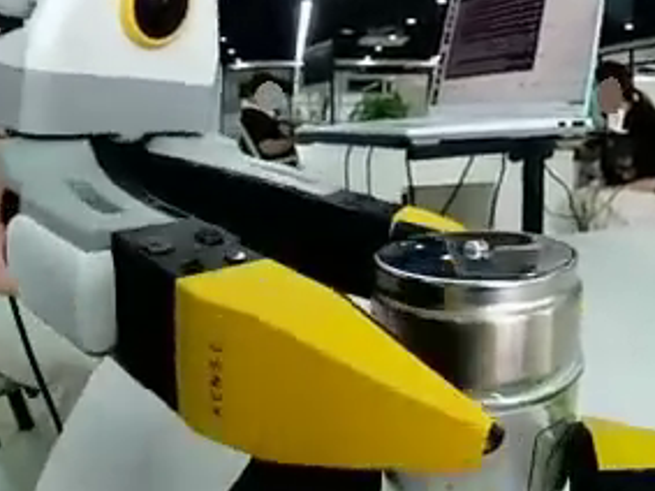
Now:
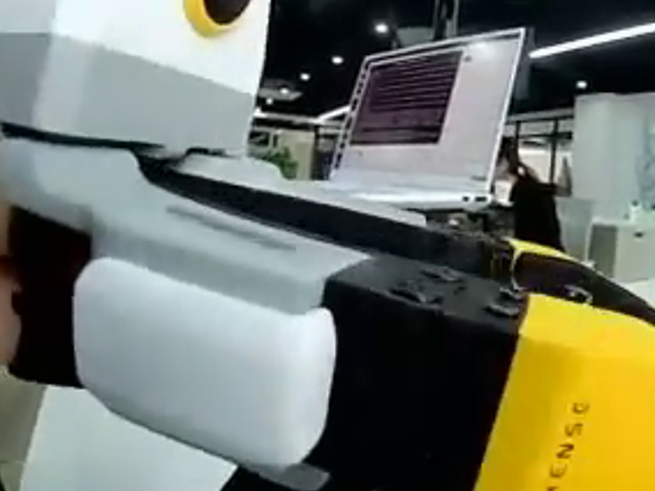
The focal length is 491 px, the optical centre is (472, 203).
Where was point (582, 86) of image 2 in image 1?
out of view
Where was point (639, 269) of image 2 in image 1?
out of view
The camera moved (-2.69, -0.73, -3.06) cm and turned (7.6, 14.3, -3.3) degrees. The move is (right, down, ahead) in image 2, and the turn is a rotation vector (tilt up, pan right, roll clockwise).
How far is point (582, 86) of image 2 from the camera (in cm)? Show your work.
In image 1: out of view, so can't triangulate
Estimated depth: about 573.9 cm
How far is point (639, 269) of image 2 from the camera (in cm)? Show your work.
In image 1: out of view, so can't triangulate
Estimated depth: about 329.1 cm
